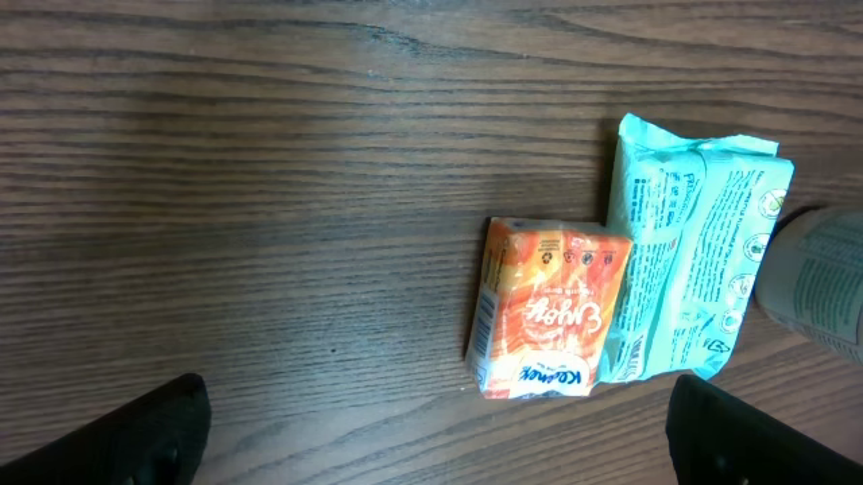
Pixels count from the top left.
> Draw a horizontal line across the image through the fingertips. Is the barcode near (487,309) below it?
No.
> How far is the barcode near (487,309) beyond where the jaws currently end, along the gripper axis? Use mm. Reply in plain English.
Moving straight along its axis, the tool tip reaches the level of the barcode near (487,309) after 78 mm.
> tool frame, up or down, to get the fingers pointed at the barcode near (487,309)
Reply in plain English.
In the gripper's own frame, the vertical direction toward the barcode near (487,309) is down.
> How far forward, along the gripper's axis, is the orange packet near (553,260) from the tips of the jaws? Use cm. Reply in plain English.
Looking down the gripper's axis, the fingertips are behind the orange packet near (553,260) by 7.6 cm.
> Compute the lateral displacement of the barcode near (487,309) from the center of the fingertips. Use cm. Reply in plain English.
With respect to the gripper tips, the lateral displacement of the barcode near (487,309) is 2.3 cm to the right.
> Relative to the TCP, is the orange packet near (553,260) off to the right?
Yes.
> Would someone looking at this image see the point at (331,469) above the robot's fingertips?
No.
